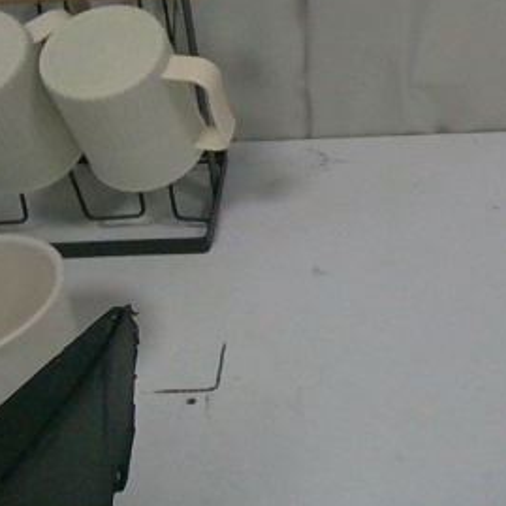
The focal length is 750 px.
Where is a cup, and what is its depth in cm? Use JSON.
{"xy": [113, 76], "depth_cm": 42.6}
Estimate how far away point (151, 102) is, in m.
0.439
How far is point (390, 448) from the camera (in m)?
0.386
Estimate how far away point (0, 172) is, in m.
0.470
